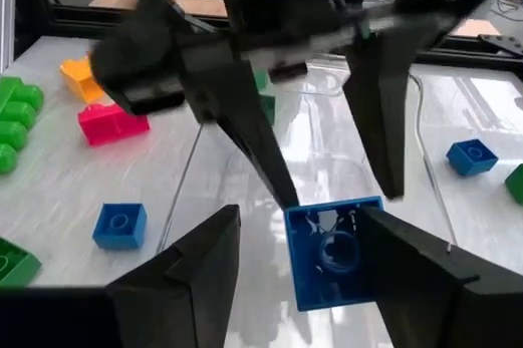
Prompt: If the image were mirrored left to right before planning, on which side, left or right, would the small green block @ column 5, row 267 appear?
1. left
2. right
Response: 2

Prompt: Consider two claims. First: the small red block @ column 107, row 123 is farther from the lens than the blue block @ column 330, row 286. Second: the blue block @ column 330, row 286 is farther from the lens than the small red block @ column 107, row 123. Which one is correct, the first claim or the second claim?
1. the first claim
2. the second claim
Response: 1

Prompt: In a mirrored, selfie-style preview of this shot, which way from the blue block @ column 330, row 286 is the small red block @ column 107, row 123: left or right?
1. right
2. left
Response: 1

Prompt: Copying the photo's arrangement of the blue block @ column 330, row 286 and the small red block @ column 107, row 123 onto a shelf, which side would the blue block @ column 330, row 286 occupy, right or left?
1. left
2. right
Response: 2

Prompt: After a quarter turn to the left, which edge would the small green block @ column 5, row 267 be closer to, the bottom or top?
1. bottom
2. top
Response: 1

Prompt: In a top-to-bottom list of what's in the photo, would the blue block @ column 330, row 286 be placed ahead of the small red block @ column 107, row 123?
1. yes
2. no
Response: 2

